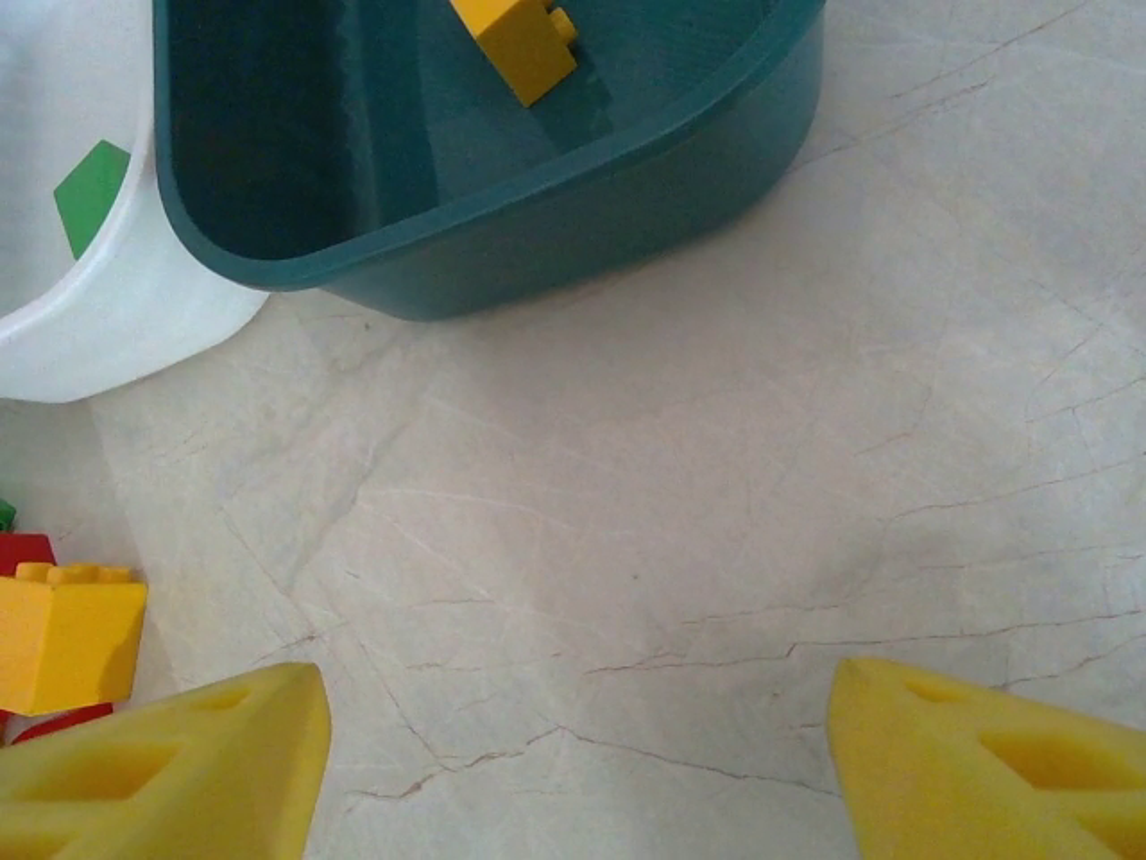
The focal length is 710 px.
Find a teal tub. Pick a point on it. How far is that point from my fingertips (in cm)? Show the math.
Where the fingertips would meet: pixel (575, 697), depth ≈ 9.3 cm
Teal tub: pixel (539, 235), depth ≈ 15.1 cm
Ahead = object depth − fingertip depth = 15.1 − 9.3 = 5.8 cm
Right of the fingertips ≈ -0.7 cm
Down from the fingertips ≈ -7.7 cm
Total distance = √(ahead² + right² + down²) = √(5.8² + (-0.7)² + (-7.7)²) = 9.7 cm
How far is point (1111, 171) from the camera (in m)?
0.15
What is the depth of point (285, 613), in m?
0.21
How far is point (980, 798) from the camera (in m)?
0.06
